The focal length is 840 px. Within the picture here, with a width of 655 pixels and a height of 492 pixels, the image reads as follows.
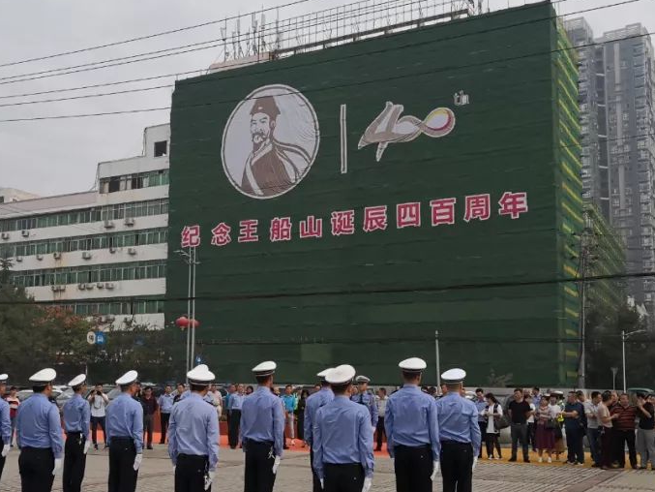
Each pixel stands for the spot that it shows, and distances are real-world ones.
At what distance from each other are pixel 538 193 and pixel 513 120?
4.84 metres

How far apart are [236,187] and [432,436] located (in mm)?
54227

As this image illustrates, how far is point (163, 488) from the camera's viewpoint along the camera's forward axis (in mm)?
12636

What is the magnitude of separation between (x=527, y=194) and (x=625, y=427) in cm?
3504

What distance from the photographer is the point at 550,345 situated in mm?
49330

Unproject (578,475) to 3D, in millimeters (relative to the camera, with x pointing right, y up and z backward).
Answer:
(4762, -4362, -16180)

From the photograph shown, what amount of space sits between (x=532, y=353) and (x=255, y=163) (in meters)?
23.8

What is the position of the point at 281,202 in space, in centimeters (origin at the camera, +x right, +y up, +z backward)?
(-332, 305, -5979)

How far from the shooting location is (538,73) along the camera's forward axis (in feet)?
171

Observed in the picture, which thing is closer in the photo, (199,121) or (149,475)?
(149,475)

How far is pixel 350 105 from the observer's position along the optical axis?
190 feet

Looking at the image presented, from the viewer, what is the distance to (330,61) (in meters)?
59.5

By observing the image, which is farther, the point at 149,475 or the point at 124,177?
the point at 124,177

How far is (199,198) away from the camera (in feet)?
206

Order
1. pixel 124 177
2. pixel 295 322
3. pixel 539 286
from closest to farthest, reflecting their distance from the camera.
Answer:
pixel 539 286
pixel 295 322
pixel 124 177

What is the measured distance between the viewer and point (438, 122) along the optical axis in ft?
180

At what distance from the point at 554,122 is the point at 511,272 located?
9.28 m

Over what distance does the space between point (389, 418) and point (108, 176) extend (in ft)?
217

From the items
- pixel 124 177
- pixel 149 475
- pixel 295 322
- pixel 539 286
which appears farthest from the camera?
pixel 124 177

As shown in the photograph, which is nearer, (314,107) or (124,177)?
(314,107)

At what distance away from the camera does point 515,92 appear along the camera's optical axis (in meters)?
52.6

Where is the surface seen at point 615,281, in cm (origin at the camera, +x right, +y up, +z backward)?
(2531, -316, -7589)

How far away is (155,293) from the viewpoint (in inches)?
2634
